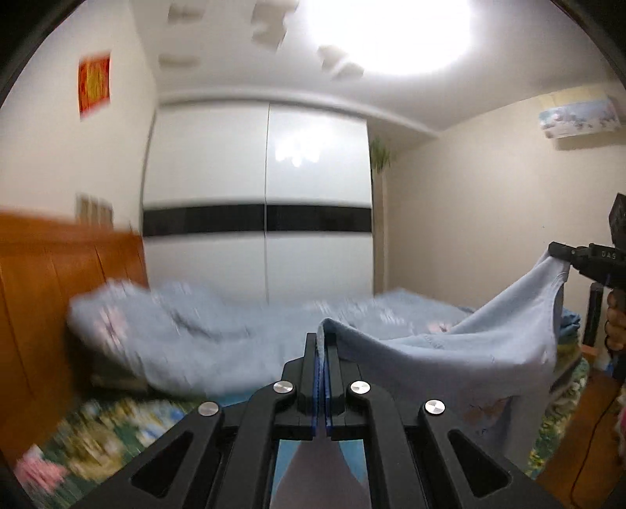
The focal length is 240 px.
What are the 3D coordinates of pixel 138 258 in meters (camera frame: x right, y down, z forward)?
(-1.175, -0.112, 1.267)

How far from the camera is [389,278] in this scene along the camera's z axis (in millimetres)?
3773

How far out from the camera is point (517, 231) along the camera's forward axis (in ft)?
5.48

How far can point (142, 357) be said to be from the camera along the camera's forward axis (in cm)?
56.0

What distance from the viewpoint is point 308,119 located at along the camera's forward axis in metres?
1.92

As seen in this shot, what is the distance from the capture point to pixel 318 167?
79.11 inches

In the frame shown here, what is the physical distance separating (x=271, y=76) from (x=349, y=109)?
0.85 m

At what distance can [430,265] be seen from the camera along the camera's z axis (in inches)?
114.18

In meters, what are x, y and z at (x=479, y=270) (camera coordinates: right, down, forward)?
(1.758, -0.048, 2.157)

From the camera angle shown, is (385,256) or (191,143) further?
(385,256)

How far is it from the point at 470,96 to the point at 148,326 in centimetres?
304.0

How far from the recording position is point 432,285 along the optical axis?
288.4 centimetres

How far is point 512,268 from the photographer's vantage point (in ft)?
5.76

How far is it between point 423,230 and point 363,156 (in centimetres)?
140.2

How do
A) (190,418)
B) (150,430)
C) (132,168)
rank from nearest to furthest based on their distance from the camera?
(190,418) → (150,430) → (132,168)

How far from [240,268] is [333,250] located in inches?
32.57

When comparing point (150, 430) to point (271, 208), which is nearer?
point (150, 430)

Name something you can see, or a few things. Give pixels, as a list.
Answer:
- light blue garment (470, 345)
